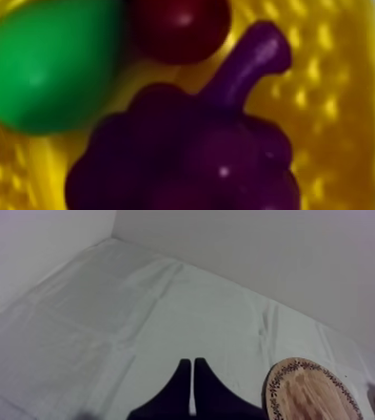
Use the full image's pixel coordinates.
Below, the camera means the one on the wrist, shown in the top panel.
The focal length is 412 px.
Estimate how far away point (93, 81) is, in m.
0.175
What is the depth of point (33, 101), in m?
0.165
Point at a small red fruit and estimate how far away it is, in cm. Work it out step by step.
Pixel: (180, 13)
Edges: (129, 16), (229, 16)
Size in pixels = 229 - 129 = 100 px
Physical size ≈ 4.6 cm
Depth = focal length · physical size / size in pixels = 412 · 4.6 / 100 = 19.0 cm
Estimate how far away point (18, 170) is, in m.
0.209
